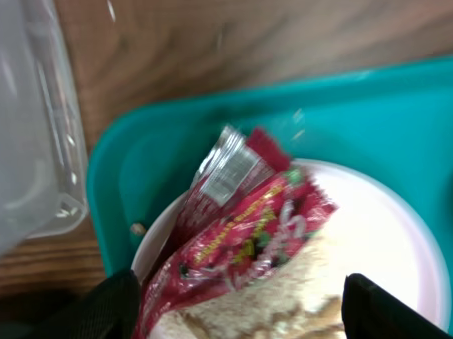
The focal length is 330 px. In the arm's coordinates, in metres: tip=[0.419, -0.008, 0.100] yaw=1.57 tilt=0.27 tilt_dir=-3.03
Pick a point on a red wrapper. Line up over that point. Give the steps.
Red wrapper: pixel (248, 243)
Where the gripper would land: (244, 214)
Gap right in the picture ≈ 0.002 m
Gap up in the picture ≈ -0.017 m
Picture right, in the arm's axes = (cos(yaw), sin(yaw)) = (cos(1.57), sin(1.57)) = (0.001, 1.000)
Picture up, in the arm's axes = (-sin(yaw), cos(yaw)) = (-1.000, 0.001)
Move = gap right * picture right + gap up * picture up = 0.002 * (0.001, 1.000) + (-0.017) * (-1.000, 0.001) = (0.017, 0.002) m
Goal = tip + move = (0.419, -0.008) + (0.017, 0.002) = (0.436, -0.006) m
Distance to move = sqrt(0.017^2 + 0.002^2) = 0.017 m
Lined up already (within 0.02 m)? 0.017 < 0.02, so yes
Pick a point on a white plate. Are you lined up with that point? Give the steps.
White plate: pixel (393, 253)
Where the gripper would land: (244, 214)
Gap right in the picture ≈ 0.089 m
Gap up in the picture ≈ -0.033 m
Picture right, in the arm's axes = (cos(yaw), sin(yaw)) = (cos(1.57), sin(1.57)) = (0.001, 1.000)
Picture up, in the arm's axes = (-sin(yaw), cos(yaw)) = (-1.000, 0.001)
Move = gap right * picture right + gap up * picture up = 0.089 * (0.001, 1.000) + (-0.033) * (-1.000, 0.001) = (0.033, 0.089) m
Goal = tip + move = (0.419, -0.008) + (0.033, 0.089) = (0.452, 0.081) m
Distance to move = sqrt(0.033^2 + 0.089^2) = 0.095 m
Lined up (within 0.02 m)? 0.095 >= 0.02, so no
